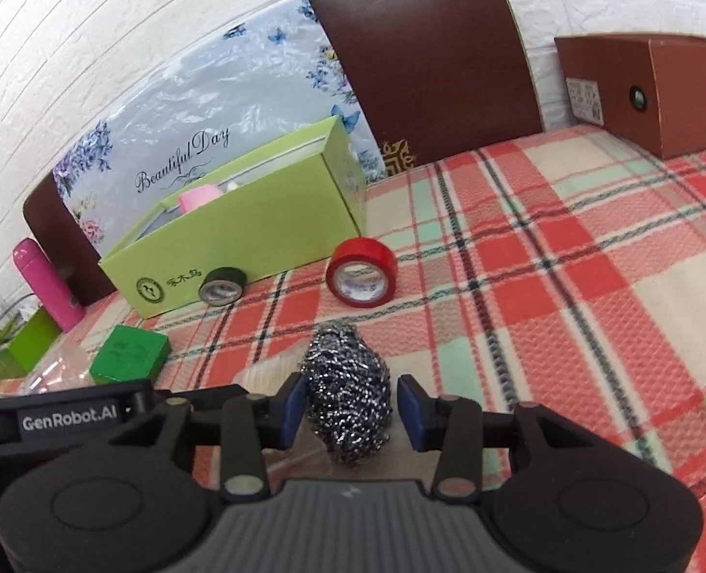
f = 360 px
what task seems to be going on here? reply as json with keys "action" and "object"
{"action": "gripping or moving", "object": "steel-wool scourer"}
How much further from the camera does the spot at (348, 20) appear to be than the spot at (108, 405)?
around 22.7 cm
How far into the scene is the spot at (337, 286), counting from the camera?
around 24.0 cm
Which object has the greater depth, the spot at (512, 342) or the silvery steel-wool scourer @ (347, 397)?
the spot at (512, 342)
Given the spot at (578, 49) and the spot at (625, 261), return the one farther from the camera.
the spot at (578, 49)
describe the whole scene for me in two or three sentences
a black gripper with blue-tipped jaws is holding a silvery steel-wool scourer over a table with a red plaid cloth. behind it are a red roll of tape, a black roll of tape, a green block and a long lime-green box with something pink inside. further back there's a pink bottle on the left, a reddish-brown box on the right, and brown chair backs against a white wall, one covered with a flowery 'beautiful day' plastic sheet.
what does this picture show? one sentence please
a gripper holding a shiny metal scourer above a plaid-covered table with tape rolls, boxes and a few other items around.
